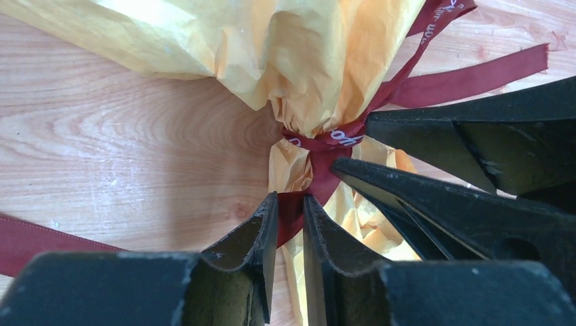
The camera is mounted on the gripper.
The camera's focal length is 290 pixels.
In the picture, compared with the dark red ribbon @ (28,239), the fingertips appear higher.
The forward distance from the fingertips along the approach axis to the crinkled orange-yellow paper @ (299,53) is 2.9 centimeters.
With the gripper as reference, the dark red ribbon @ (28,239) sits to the left.
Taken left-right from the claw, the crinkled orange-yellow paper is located 0.4 centimeters right.
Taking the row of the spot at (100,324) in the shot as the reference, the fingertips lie above it.
